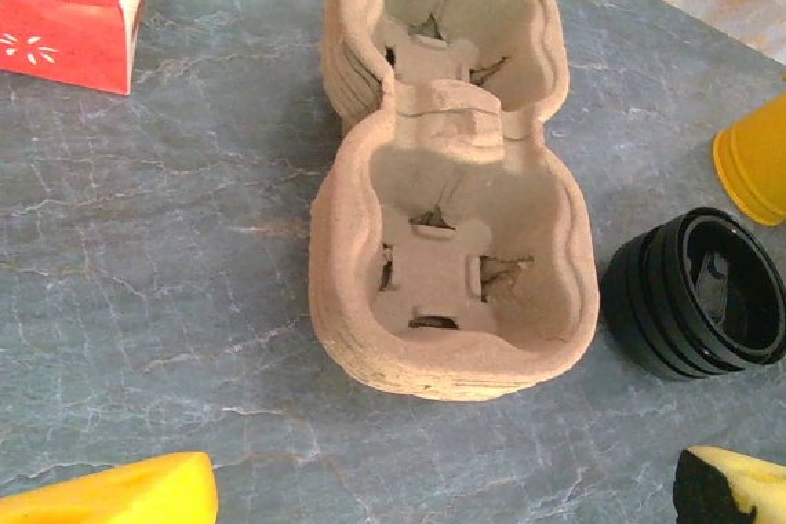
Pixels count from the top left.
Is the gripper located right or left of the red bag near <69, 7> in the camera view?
right
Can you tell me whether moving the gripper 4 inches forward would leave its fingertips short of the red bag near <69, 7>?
yep
